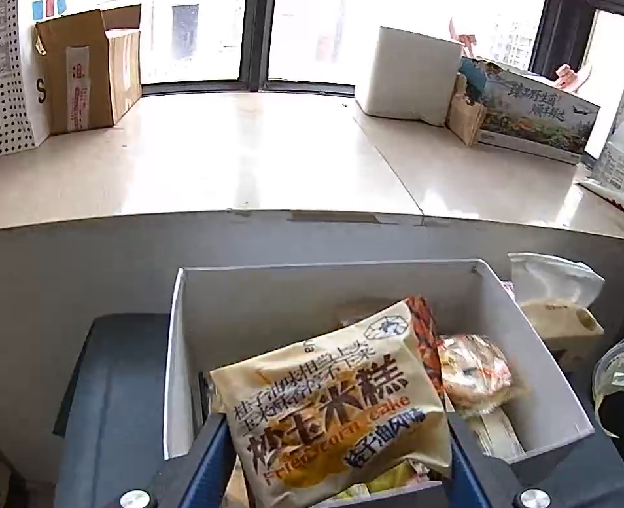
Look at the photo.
What's the distance between point [33, 234] and point [353, 21]?
(A) 38.5 centimetres
(B) 77.5 centimetres
(B) 77.5 centimetres
For this image, determine the depth of point [353, 21].
(A) 46.2 centimetres
(B) 245.2 centimetres
(C) 140.6 centimetres
(D) 80.6 centimetres
(D) 80.6 centimetres
Do you think point [532, 446] or point [622, 80] is closer to the camera?
(A) point [532, 446]
(B) point [622, 80]
(A) point [532, 446]
